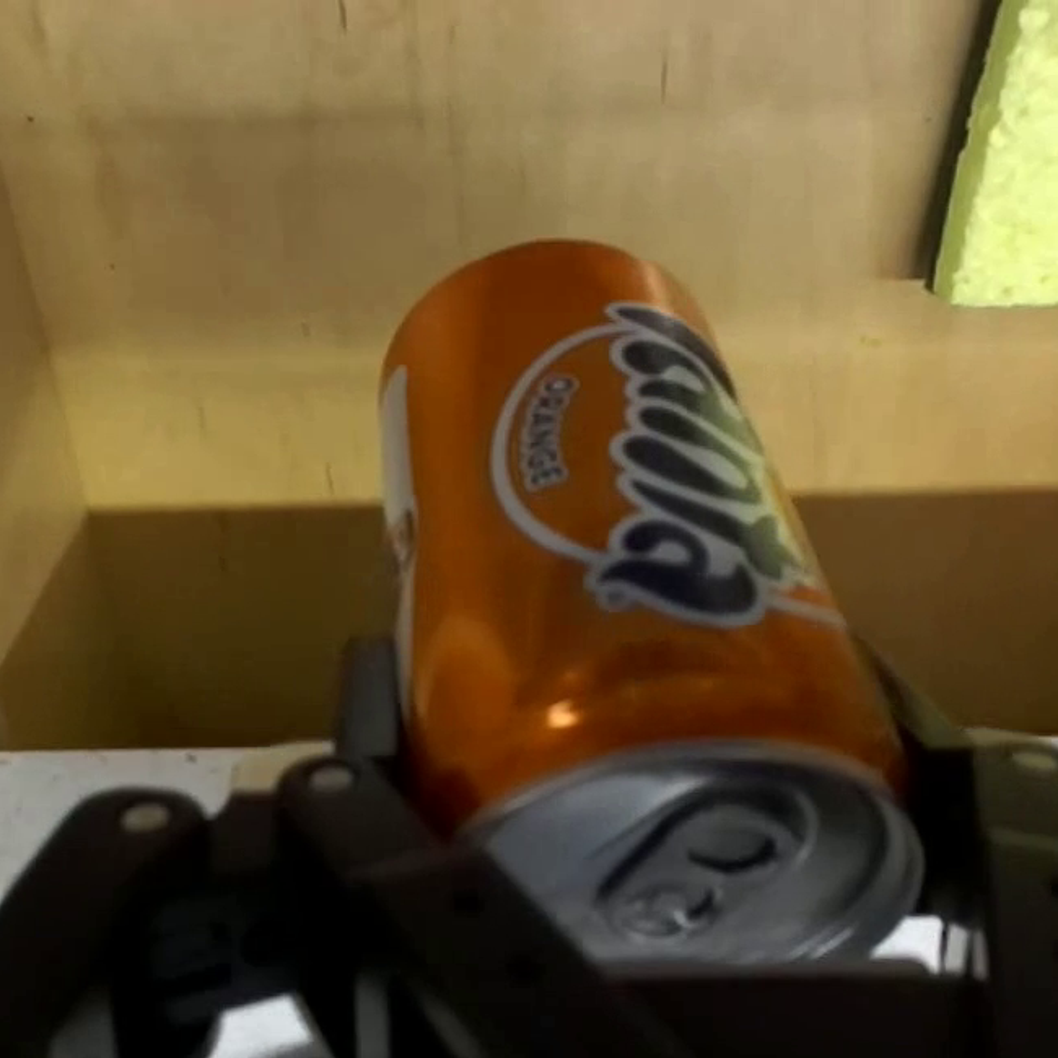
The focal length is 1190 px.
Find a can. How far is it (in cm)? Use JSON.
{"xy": [645, 710], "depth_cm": 12.4}
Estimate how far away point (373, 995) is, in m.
0.10
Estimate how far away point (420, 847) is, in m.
0.11
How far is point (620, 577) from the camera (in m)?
0.14
